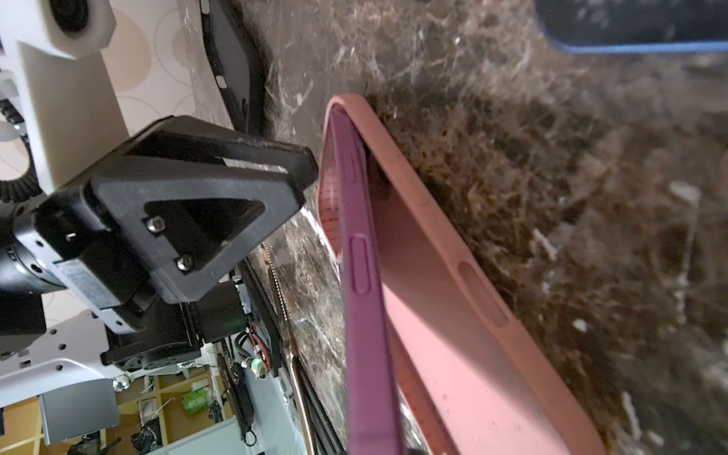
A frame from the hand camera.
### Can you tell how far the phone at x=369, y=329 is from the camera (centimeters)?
Roughly 8.1 cm.

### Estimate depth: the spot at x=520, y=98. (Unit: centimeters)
Roughly 9.2 cm.

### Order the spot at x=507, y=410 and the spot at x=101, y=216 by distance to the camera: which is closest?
The spot at x=507, y=410.

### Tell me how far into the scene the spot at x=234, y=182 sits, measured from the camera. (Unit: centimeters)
Roughly 16.3 cm.

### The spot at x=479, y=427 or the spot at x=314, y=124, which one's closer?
The spot at x=479, y=427.

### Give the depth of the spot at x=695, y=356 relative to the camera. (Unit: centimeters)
Roughly 6.8 cm.

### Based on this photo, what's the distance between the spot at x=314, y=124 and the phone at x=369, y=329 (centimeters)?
Roughly 14.9 cm.

